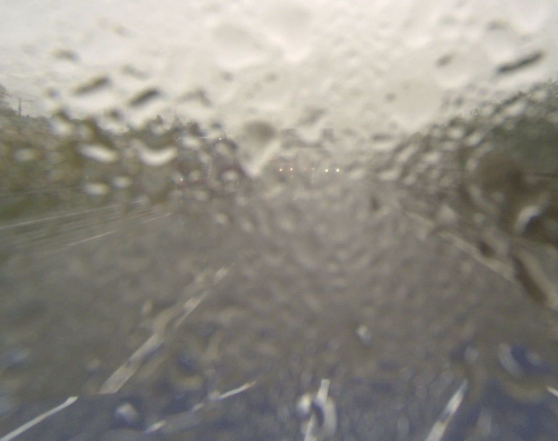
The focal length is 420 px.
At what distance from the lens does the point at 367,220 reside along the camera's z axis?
435 inches

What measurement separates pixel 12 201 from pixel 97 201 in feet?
17.6

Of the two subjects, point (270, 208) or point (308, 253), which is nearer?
point (308, 253)

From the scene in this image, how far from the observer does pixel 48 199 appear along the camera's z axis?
19689 millimetres

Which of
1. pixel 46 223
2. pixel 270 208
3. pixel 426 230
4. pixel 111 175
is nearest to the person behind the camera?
pixel 270 208

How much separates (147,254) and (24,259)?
85.0 inches

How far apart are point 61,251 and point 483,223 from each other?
31.9 feet

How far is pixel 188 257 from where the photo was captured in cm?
810

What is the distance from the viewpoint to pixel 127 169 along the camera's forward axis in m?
35.2

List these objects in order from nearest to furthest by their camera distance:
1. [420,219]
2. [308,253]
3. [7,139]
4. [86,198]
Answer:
[308,253] < [420,219] < [86,198] < [7,139]

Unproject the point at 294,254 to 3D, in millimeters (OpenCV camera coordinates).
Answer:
(326, 543, 7422)

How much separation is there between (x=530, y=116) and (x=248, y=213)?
211 feet

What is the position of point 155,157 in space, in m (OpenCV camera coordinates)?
(-12.36, -6.70, 44.95)

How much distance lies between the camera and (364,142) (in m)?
3.28

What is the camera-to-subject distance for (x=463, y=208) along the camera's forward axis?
13.1 m

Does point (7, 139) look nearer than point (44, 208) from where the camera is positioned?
No

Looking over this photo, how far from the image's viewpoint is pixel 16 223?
582 inches

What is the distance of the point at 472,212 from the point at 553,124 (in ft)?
172

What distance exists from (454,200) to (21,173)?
71.3 ft

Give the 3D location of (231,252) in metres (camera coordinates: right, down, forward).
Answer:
(-0.83, 0.57, 8.36)

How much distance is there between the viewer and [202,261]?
7.77 m

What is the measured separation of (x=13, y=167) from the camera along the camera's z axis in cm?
2388

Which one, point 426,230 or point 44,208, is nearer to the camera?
point 426,230
